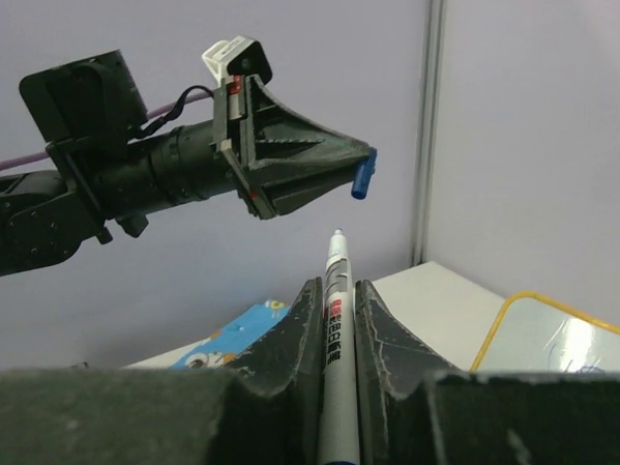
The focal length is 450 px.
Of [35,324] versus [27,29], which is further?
[35,324]

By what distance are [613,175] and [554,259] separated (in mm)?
180

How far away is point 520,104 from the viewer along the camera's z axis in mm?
764

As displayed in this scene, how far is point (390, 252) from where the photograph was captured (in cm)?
103.7

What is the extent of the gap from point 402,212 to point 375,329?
3.079 ft

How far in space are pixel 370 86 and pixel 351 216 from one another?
0.263 meters

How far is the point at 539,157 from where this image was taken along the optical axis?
75.3 centimetres

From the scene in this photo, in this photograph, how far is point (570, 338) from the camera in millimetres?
386

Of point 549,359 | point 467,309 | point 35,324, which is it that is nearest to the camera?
point 549,359

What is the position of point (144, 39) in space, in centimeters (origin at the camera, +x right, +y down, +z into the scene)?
(-22.8, -26.8, 64.2)

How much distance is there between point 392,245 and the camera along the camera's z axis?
103.3cm

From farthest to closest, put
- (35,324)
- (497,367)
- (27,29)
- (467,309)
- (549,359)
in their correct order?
(467,309) → (35,324) → (27,29) → (497,367) → (549,359)

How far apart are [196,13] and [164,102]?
0.442 feet

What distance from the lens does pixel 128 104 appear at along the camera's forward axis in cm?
33.1

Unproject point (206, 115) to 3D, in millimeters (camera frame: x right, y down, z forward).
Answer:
(-161, -185, 724)

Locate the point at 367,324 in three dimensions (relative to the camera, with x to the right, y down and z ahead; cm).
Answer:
(1.4, 2.1, 10.2)

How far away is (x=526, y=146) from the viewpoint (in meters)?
0.770

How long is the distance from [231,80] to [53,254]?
7.29 inches

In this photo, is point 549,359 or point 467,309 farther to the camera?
point 467,309

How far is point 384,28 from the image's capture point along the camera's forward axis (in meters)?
0.831

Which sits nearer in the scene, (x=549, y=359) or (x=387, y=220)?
(x=549, y=359)

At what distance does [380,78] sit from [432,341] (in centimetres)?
50.4

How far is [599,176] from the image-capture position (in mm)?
671
